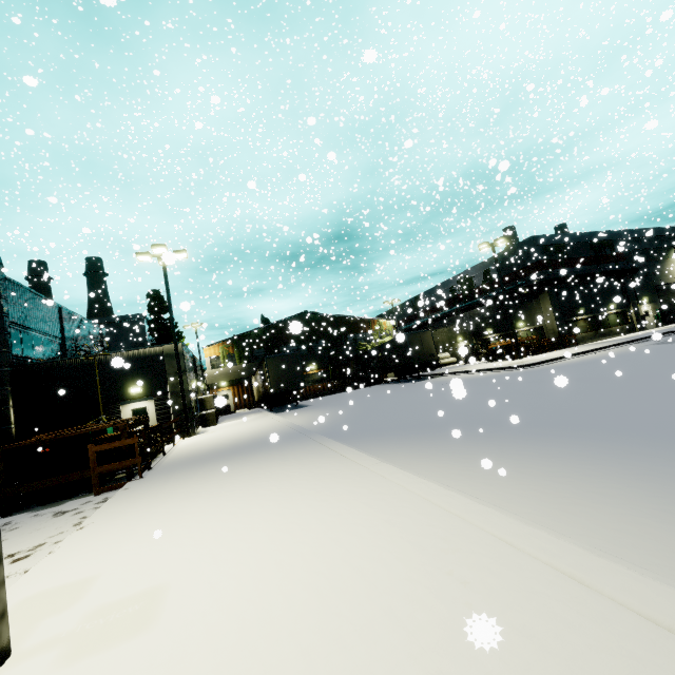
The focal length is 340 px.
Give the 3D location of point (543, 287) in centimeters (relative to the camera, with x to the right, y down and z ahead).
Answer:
(1937, -471, 3170)

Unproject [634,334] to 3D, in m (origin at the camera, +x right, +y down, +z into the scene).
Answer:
(26.54, -0.24, 30.17)

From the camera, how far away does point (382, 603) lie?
2.60 m

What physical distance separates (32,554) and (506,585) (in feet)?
23.6

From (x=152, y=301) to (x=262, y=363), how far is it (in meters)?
16.8

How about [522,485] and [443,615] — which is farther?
[522,485]

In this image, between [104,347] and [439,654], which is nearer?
[439,654]

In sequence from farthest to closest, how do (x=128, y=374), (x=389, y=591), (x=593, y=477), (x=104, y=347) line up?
(x=128, y=374), (x=104, y=347), (x=593, y=477), (x=389, y=591)

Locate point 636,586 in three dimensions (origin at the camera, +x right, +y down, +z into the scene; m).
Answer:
(1.97, 1.64, 2.22)

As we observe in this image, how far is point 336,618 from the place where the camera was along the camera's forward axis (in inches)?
100

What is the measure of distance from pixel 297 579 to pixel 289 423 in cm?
1189

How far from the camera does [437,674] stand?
6.34 ft

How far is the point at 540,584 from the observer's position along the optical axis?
246 centimetres

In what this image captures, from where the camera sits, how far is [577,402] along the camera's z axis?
30.6 ft

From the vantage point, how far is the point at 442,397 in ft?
51.9

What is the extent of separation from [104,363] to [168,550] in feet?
52.5

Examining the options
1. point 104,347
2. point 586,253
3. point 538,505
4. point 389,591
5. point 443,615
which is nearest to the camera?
point 443,615

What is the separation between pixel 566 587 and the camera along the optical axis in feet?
7.82

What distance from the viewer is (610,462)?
16.3 feet

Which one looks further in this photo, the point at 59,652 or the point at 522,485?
the point at 522,485

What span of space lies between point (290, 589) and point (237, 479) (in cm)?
452

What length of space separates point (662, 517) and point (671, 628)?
2043mm

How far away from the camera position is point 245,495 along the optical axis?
19.5 ft
